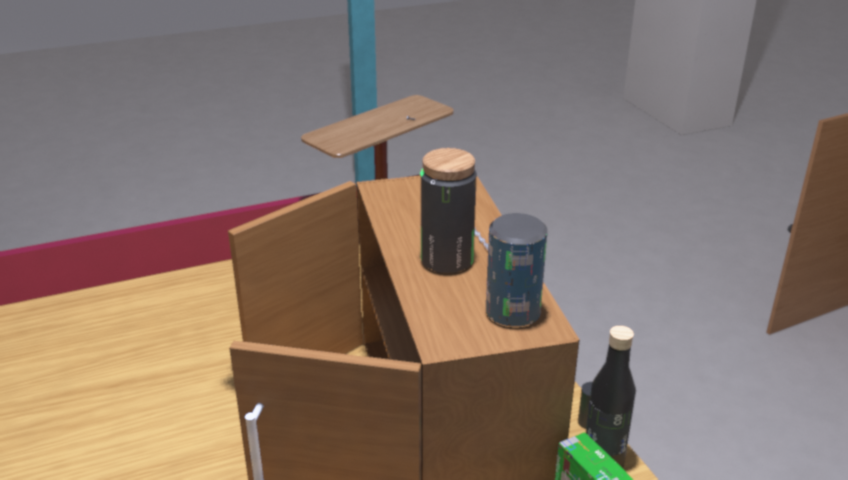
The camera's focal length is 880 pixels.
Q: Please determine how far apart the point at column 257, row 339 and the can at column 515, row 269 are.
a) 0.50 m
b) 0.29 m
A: a)
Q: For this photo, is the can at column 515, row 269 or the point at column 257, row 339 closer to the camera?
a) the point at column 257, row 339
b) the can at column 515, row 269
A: b)
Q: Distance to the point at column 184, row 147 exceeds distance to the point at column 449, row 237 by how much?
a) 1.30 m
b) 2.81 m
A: b)
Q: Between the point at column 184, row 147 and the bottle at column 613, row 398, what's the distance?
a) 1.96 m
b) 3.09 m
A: b)
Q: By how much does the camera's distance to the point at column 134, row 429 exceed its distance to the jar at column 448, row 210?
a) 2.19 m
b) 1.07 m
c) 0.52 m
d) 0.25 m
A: d)
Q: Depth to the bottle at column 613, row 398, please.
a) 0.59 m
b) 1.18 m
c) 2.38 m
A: b)
